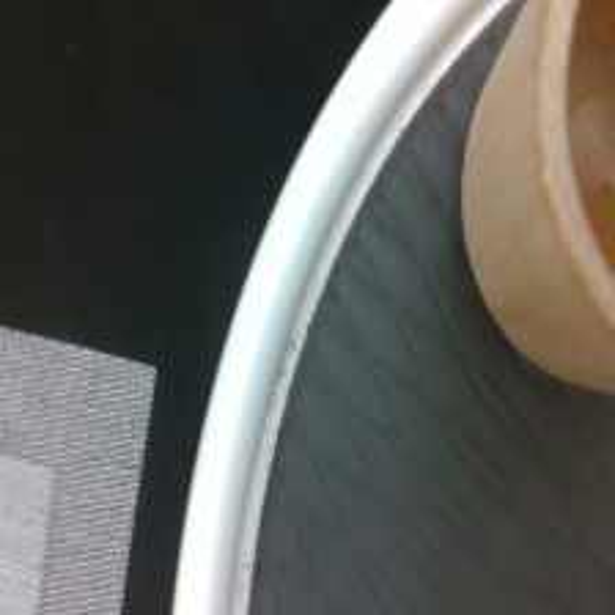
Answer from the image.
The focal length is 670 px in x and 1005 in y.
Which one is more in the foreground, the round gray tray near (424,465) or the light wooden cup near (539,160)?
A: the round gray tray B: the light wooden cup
B

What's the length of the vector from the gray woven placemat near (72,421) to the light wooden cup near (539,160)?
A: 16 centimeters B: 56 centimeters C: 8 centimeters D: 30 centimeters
D

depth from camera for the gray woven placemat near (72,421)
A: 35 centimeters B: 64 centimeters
A

